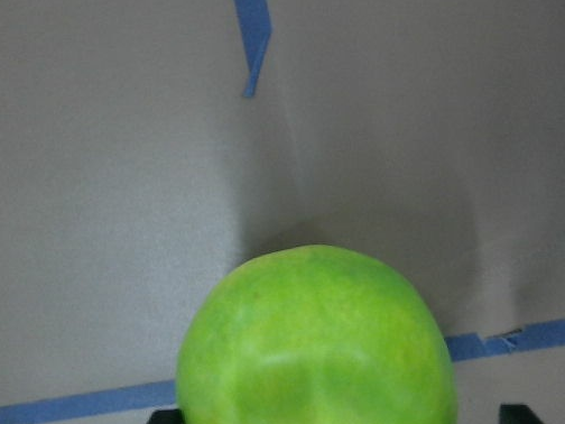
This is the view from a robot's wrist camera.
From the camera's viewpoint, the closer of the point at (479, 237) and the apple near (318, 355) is the apple near (318, 355).
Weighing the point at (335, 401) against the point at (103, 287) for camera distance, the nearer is the point at (335, 401).
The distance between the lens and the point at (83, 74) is 176 millimetres.
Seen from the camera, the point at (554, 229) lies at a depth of 167 millimetres.
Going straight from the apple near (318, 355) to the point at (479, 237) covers 80 millimetres.
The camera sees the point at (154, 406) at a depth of 199 millimetres.
